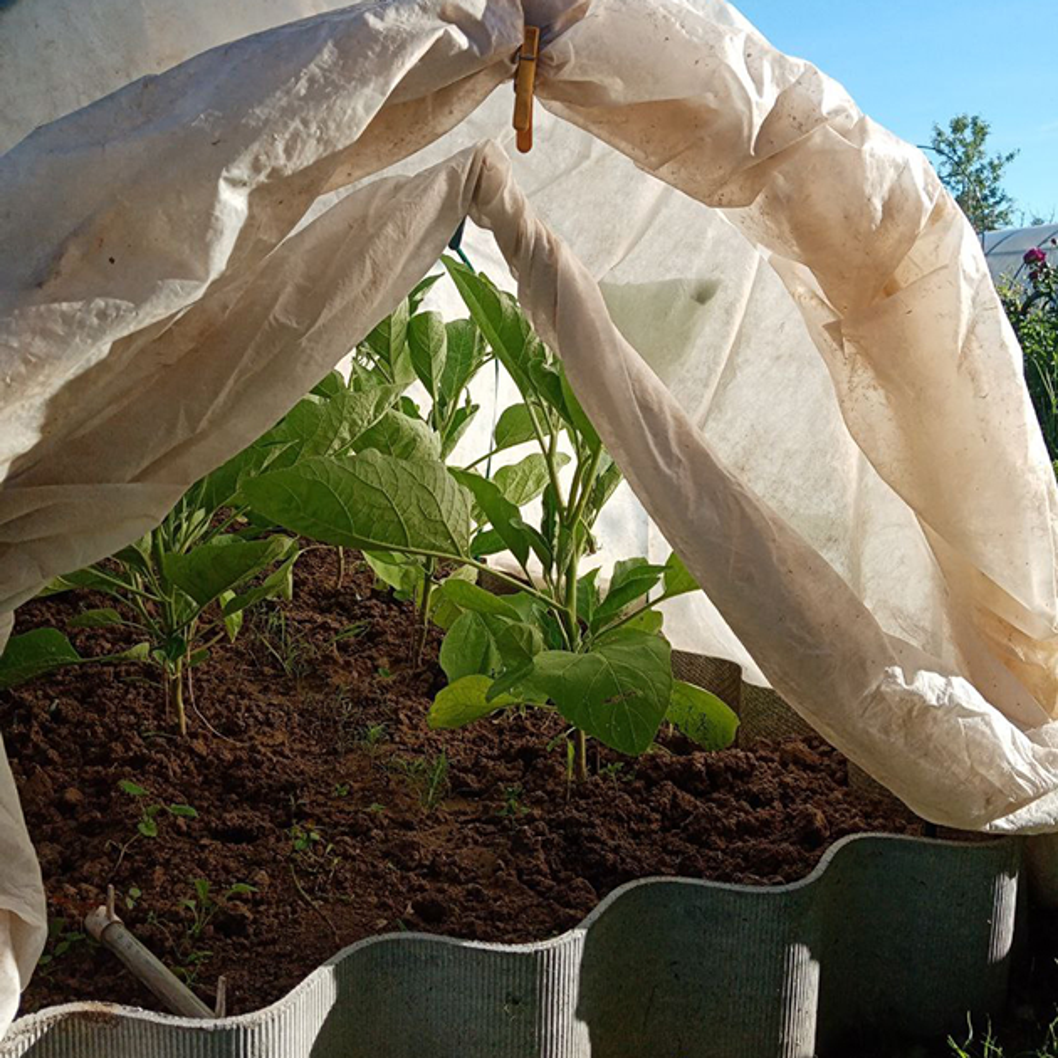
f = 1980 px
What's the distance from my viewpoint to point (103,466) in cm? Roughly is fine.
118
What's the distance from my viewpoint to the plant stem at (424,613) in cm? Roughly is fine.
170
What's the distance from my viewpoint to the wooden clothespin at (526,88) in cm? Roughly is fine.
115
